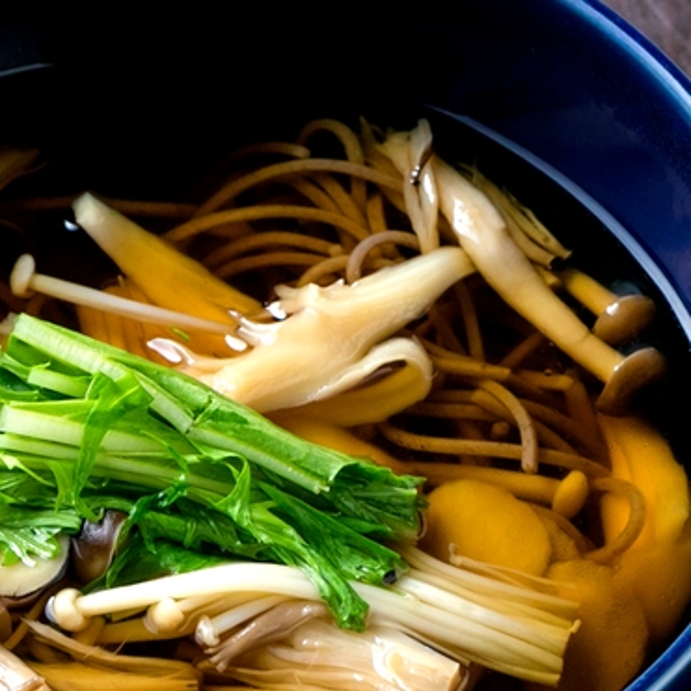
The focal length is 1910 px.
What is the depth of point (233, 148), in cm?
28.5
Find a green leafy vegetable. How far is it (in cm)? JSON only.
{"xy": [166, 472], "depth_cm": 22.9}
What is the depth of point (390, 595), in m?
0.229
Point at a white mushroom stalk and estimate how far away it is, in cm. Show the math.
Pixel: (399, 606)
Endpoints: (56, 598), (574, 628)
Apparent size = sqrt((574 - 56)^2 + (628 - 598)^2) = 519 px
True size: about 6.3 cm
Depth = focal length * true size / apparent size = 1910 * 6.3 / 519 = 23.2 cm
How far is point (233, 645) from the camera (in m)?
0.229
